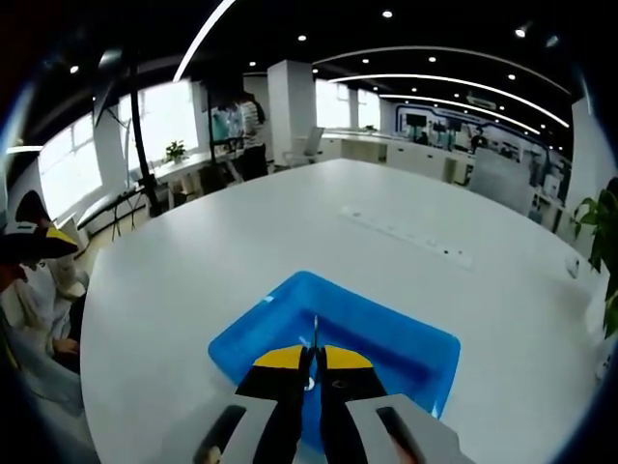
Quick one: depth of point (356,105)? Around 4612 mm.
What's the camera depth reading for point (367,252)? Around 312 mm.
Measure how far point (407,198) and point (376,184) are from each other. Around 140 mm.
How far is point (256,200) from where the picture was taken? Around 528 mm.
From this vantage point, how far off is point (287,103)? Around 2886 mm.
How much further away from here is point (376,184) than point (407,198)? Around 108 mm.
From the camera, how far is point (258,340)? Around 170 mm.
